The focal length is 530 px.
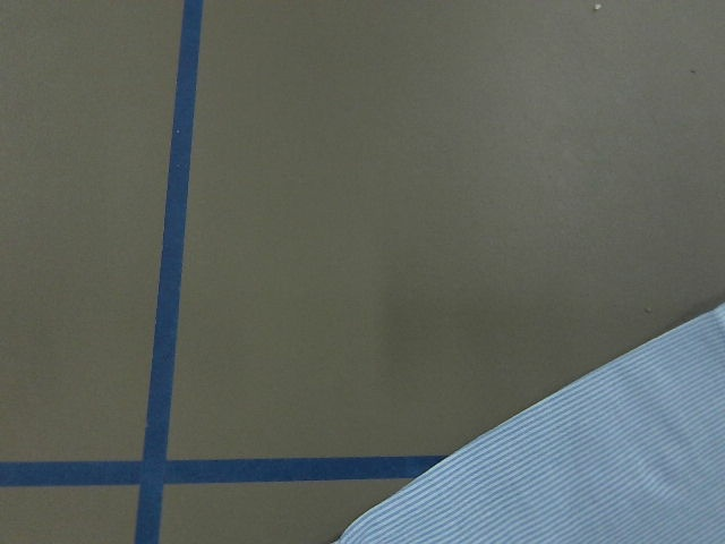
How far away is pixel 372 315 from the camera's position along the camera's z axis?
0.267 m

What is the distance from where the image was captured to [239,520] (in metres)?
0.236

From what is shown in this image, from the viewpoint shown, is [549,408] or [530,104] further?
[530,104]

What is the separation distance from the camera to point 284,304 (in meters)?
0.260

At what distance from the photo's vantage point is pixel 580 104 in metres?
0.319

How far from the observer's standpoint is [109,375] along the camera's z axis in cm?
23.9

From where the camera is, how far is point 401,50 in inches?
11.98

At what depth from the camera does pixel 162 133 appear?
0.268 m

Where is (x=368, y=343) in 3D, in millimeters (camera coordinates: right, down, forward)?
(3, 35, 264)

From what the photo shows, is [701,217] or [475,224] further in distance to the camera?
[701,217]

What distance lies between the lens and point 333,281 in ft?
0.877

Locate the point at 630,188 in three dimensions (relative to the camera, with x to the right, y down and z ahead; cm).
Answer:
(15.9, -5.1, 31.2)

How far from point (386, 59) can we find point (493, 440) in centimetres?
21.5

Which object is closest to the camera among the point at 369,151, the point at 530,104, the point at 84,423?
the point at 84,423

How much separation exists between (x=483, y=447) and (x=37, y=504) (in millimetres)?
202

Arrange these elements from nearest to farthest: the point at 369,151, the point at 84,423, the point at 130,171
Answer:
1. the point at 84,423
2. the point at 130,171
3. the point at 369,151

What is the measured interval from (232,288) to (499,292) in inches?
5.47

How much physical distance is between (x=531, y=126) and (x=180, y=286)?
216 millimetres

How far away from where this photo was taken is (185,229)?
26.0 cm

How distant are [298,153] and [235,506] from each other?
175mm

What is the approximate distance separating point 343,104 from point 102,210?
136 mm

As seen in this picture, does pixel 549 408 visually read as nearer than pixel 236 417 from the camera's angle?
No

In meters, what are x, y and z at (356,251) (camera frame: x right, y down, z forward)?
(-0.004, -0.012, 0.273)
